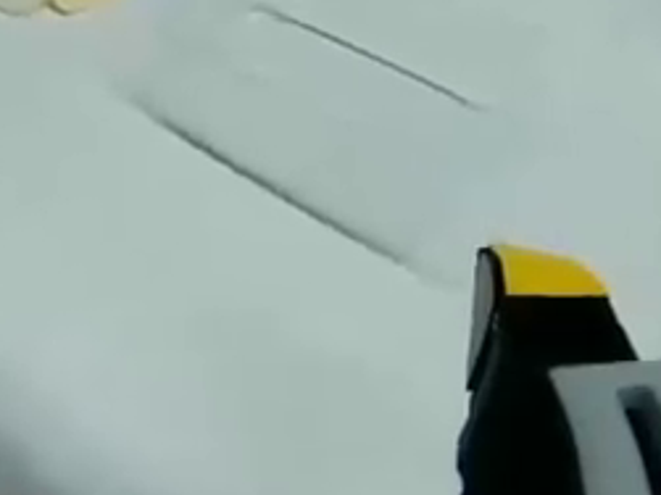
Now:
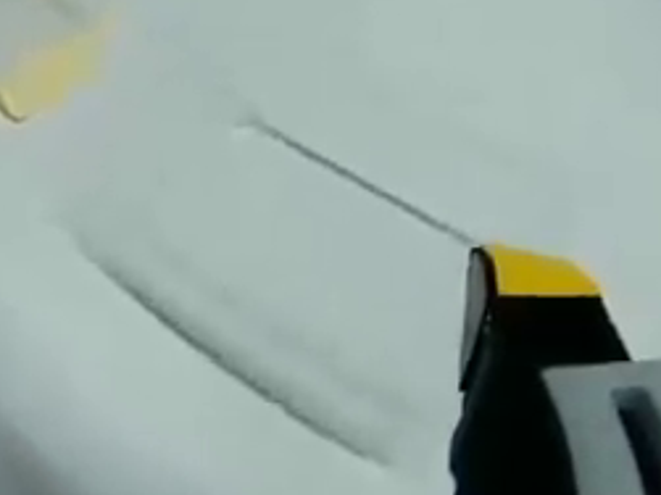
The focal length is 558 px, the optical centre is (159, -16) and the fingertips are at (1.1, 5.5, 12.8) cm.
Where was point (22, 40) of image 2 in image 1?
out of view
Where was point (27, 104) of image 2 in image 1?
[76, 0]
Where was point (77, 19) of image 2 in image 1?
out of view
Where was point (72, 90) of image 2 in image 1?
out of view
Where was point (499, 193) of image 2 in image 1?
[487, 70]
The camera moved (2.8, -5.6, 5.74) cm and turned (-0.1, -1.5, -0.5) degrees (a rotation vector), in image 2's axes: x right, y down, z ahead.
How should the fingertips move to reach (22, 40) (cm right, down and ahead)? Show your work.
In image 1: out of view, so can't triangulate
Estimated depth ≈ 34.3 cm
Right of the camera ≈ -8.6 cm
Down from the camera ≈ 3.5 cm
Offset = (right, down, depth) − fingertips = (-8.6, 3.5, 34.3) − (1.1, 5.5, 12.8) = (-9.7, -2.0, 21.5) cm
If I closed now, would that point be between the fingertips? no
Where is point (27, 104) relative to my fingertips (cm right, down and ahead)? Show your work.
In image 1: (76, 0)
Lens distortion: small
Corrected for the turn = (76, 0) rotated by (0.1, 1.5, 0.5) degrees = (91, -2)
Shift in y = -2 − 104 = -106 px
Pixels from centre = -2 − (-16) = 14 px
Depth = (focal length × move down − pixels from centre × move ahead) ÷ shift = (558 × (-5.6) − 14 × 5.74) ÷ (-106) = (-3124.8 − 80.36) ÷ (-106) = -3205.16 ÷ (-106) = 30.2 cm
Right of the camera ≈ -7.4 cm
Down from the camera ≈ 6.7 cm
Offset = (right, down, depth) − fingertips = (-7.4, 6.7, 30.2) − (1.1, 5.5, 12.8) = (-8.5, 1.2, 17.4) cm
If I closed now, would that point be between the fingertips? no
